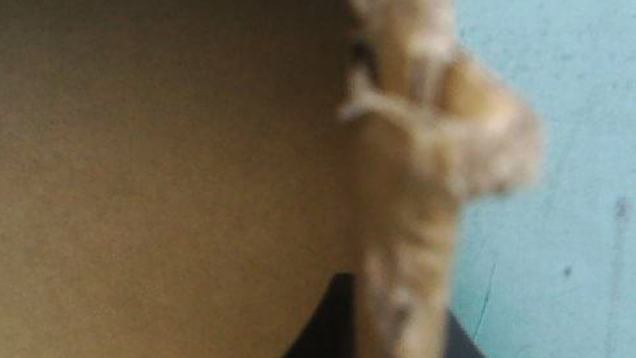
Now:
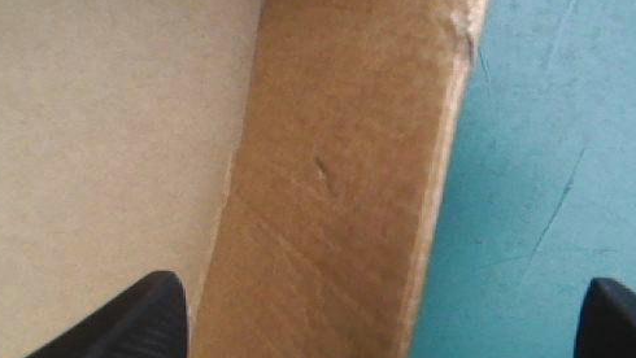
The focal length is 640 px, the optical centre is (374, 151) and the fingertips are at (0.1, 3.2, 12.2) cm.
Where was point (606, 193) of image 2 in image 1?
[516, 299]
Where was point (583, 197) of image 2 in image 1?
[500, 303]
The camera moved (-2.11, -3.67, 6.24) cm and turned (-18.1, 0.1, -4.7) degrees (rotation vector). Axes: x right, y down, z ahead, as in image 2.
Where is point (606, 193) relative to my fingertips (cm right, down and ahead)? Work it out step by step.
Same point in image 1: (516, 299)
Lens distortion: small
Corrected for the turn = (516, 299) rotated by (18.1, -0.1, 4.7) degrees = (507, 105)
Shift in x = 507 − 606 = -99 px
Pixels from centre = 507 − 374 = 133 px
Depth = (focal length × move right − pixels from centre × move ahead) / shift = (640 × (-2.11) − 133 × 6.24) / (-99) = (-1350.4 − 829.92) / (-99) = -2180.32 / (-99) = 22.0 cm
Right of the camera = (x − centre x) × depth / focal length = (606 − 374) × 22.0 / 640 = 8.0 cm
Down from the camera = (y − centre y) × depth / focal length = (193 − 151) × 22.0 / 640 = 1.4 cm
Offset = (right, down, depth) − fingertips = (8.0, 1.4, 22.0) − (0.1, 3.2, 12.2) = (7.9, -1.8, 9.8) cm
Is that point where the fingertips would close? no
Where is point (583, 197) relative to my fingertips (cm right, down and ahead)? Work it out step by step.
Same point in image 1: (500, 303)
Lens distortion: small
Corrected for the turn = (500, 303) rotated by (18.1, -0.1, 4.7) degrees = (491, 108)
Shift in x = 491 − 583 = -92 px
Pixels from centre = 491 − 374 = 117 px
Depth = (focal length × move right − pixels from centre × move ahead) / shift = (640 × (-2.11) − 117 × 6.24) / (-92) = (-1350.4 − 730.08) / (-92) = -2080.48 / (-92) = 22.6 cm
Right of the camera = (x − centre x) × depth / focal length = (583 − 374) × 22.6 / 640 = 7.4 cm
Down from the camera = (y − centre y) × depth / focal length = (197 − 151) × 22.6 / 640 = 1.6 cm
Offset = (right, down, depth) − fingertips = (7.4, 1.6, 22.6) − (0.1, 3.2, 12.2) = (7.3, -1.6, 10.4) cm
Is that point where the fingertips would close? no
